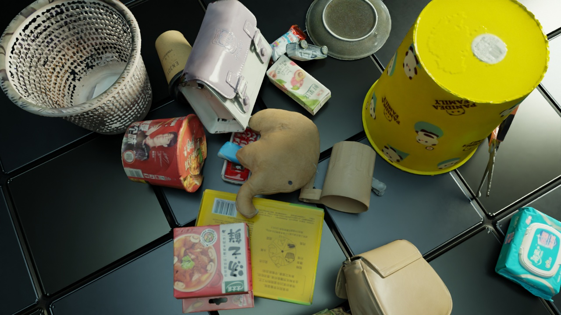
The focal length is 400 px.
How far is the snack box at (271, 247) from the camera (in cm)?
67.7
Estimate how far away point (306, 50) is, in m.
0.77
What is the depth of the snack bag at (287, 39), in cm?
82.2
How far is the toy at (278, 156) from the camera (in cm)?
68.5
